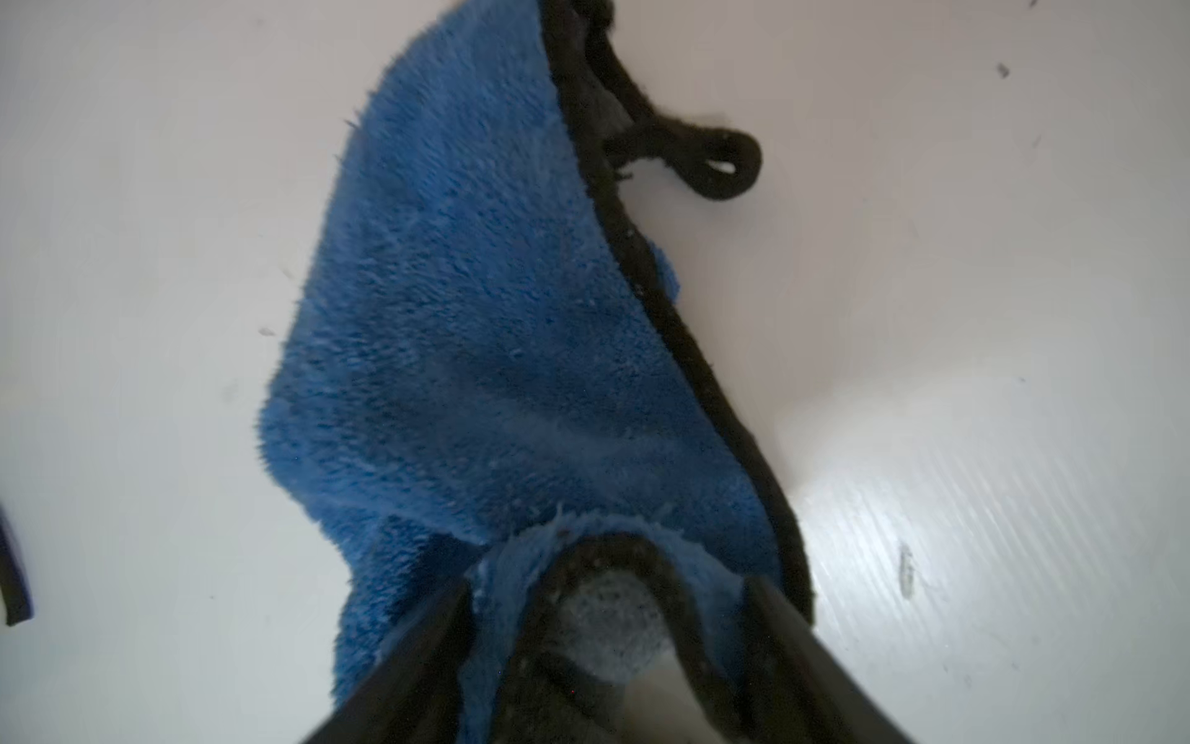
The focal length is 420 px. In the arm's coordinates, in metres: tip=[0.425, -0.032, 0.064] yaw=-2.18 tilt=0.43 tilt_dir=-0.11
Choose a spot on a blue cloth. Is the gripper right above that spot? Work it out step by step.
Blue cloth: at (481, 394)
Spot straight below the gripper: (638, 506)
Offset right in the image ≈ -0.035 m
Offset up in the image ≈ 0.041 m
Image right, in the arm's axes = (cos(yaw), sin(yaw)) = (cos(-2.18), sin(-2.18)) = (-0.572, -0.820)
Image up, in the arm's axes = (-sin(yaw), cos(yaw)) = (0.820, -0.572)
Move = offset right · image right + offset up · image up = -0.035 · (-0.572, -0.820) + 0.041 · (0.820, -0.572) = (0.054, 0.005) m
Target = tip + move = (0.425, -0.032) + (0.054, 0.005) = (0.479, -0.027) m
Length of the move = √(0.054² + 0.005²) = 0.054 m
Lined up (within 0.02 m)? 0.054 ≥ 0.02, so no
